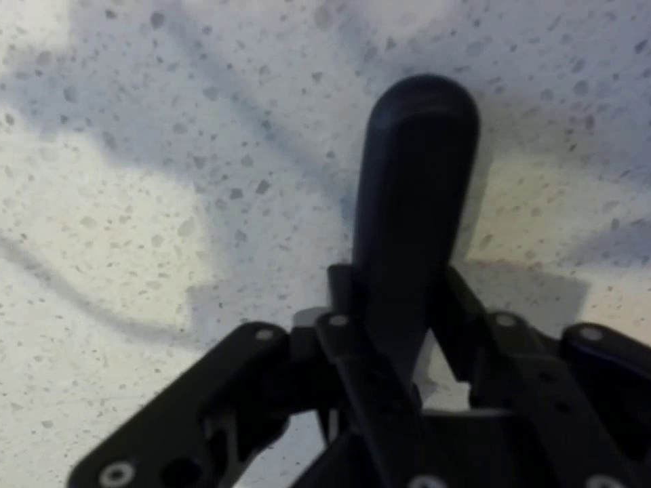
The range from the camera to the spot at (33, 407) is 19 centimeters.
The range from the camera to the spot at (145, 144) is 14 centimeters.
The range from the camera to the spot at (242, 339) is 12 centimeters.
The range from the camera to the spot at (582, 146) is 15 centimeters.
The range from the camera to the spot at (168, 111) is 13 centimeters.
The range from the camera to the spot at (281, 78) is 13 centimeters.
